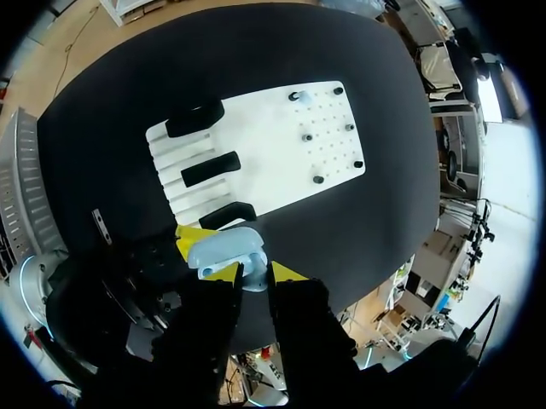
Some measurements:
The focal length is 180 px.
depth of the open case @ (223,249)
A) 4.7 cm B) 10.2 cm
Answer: B
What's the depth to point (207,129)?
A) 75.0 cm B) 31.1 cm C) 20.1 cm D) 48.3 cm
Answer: C
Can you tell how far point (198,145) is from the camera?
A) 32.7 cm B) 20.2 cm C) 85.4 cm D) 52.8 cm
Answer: B
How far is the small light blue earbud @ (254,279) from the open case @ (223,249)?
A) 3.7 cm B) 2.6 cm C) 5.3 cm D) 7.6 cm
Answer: B
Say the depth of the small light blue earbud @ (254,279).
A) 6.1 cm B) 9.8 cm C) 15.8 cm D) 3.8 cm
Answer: B
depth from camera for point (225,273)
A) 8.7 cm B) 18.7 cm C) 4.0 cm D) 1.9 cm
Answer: A
